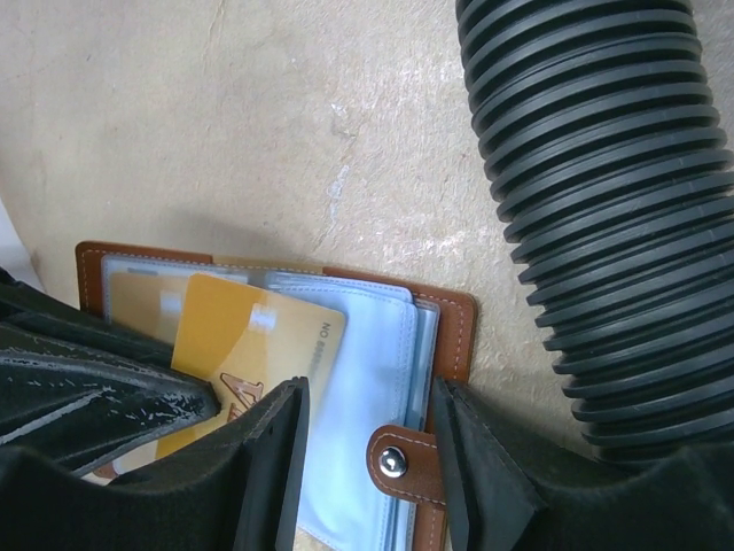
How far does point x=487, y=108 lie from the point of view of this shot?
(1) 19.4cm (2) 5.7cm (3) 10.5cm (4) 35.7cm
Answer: (3) 10.5cm
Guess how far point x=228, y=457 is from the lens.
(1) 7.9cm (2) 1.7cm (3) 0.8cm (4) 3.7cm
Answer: (1) 7.9cm
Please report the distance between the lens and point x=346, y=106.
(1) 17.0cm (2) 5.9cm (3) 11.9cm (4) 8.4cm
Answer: (1) 17.0cm
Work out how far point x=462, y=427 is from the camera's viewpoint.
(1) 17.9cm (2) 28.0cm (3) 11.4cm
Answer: (3) 11.4cm
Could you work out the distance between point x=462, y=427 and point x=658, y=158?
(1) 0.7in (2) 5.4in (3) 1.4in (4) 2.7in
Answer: (4) 2.7in
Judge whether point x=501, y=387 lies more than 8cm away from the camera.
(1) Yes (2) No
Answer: (1) Yes
